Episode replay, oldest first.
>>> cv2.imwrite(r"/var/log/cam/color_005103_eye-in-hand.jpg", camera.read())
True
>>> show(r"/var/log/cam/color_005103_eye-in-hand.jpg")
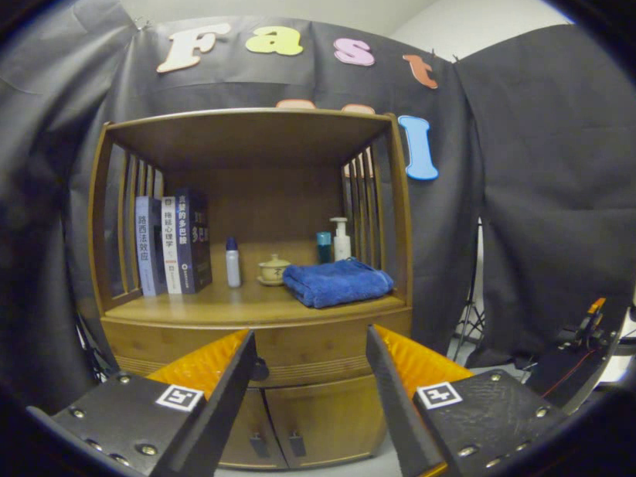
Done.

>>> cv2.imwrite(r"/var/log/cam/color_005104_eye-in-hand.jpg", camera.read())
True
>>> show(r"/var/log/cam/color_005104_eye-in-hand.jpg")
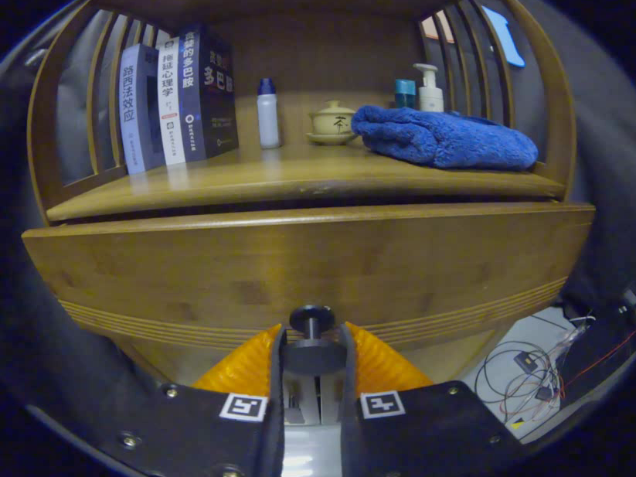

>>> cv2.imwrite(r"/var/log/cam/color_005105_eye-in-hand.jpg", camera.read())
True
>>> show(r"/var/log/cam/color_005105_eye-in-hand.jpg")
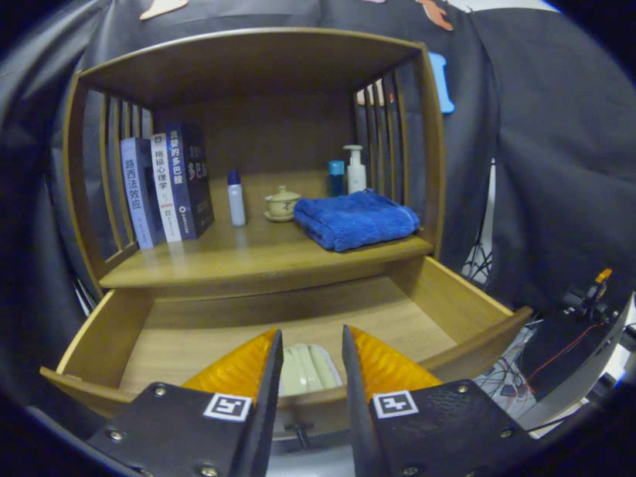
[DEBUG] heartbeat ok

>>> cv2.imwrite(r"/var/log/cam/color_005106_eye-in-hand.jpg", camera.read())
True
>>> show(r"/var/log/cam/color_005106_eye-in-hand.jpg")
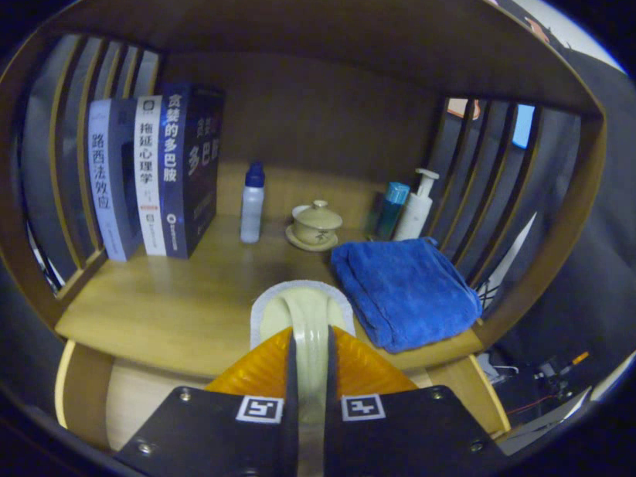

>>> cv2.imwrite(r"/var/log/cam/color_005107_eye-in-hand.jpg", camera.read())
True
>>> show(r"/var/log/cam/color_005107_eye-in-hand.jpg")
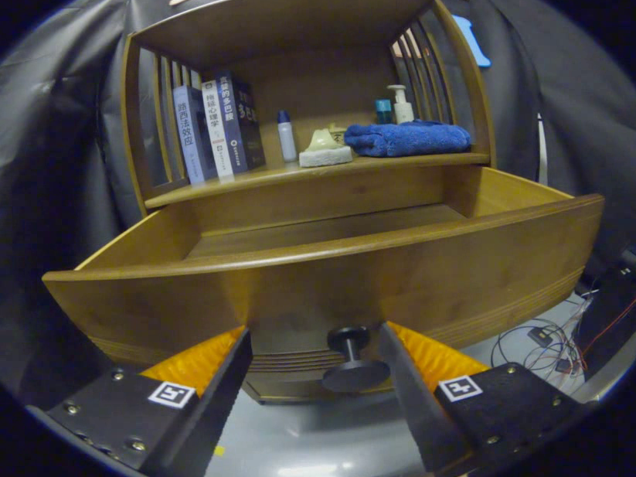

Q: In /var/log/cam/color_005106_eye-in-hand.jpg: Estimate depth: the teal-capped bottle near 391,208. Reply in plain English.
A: The teal-capped bottle near 391,208 sits 42.0cm from the camera.
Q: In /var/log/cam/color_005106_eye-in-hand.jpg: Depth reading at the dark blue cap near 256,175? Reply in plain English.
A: From where the picture was taken, the dark blue cap near 256,175 is about 35.0cm away.
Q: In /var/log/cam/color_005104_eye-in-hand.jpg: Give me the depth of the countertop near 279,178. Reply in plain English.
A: In camera coordinates, the countertop near 279,178 has a depth of 16.6cm.
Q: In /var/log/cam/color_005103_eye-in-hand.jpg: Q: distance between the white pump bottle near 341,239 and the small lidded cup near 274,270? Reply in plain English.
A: From the white pump bottle near 341,239 to the small lidded cup near 274,270 it is 19.5cm.
